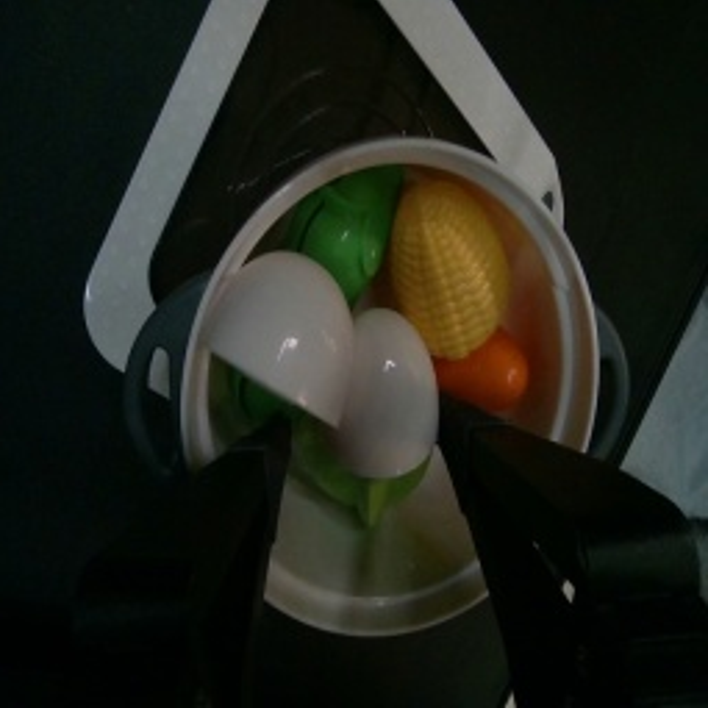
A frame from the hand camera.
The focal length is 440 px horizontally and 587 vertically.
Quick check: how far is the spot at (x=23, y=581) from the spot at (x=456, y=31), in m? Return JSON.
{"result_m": 0.258}
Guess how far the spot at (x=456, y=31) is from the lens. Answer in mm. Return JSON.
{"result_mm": 181}
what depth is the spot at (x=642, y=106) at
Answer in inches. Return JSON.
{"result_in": 9.5}
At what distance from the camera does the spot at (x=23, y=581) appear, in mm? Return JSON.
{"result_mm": 190}
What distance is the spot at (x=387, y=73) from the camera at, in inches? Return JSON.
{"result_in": 7.3}
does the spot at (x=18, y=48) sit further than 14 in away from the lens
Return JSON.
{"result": false}
